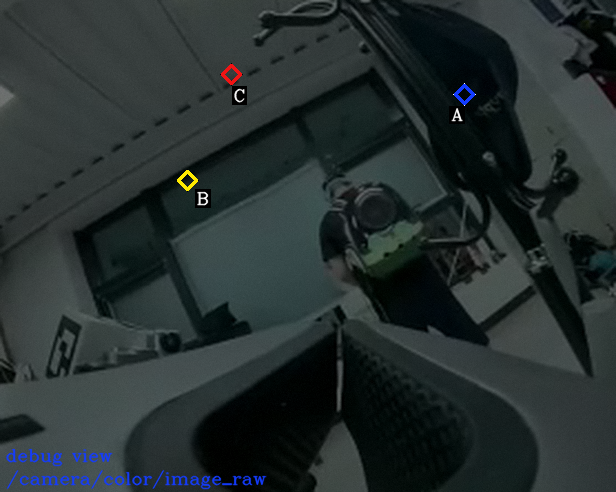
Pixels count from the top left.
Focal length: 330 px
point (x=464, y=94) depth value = 1 foot.
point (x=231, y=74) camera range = 9 feet.
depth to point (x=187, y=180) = 11 feet.
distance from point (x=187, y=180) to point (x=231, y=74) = 4 feet.
